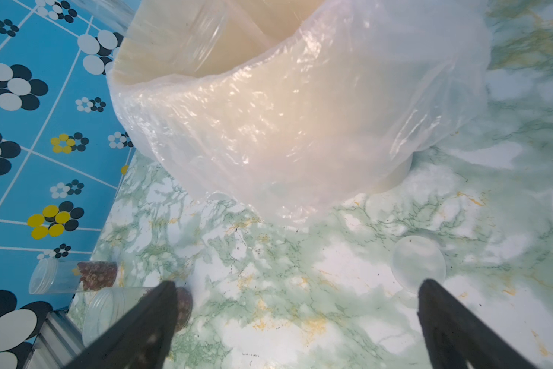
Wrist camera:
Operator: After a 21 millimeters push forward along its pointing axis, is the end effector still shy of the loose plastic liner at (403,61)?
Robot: yes
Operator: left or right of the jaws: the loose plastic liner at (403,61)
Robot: Should be right.
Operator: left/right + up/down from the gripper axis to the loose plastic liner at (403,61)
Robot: You'd move 45 millimeters to the right and 73 millimeters up.
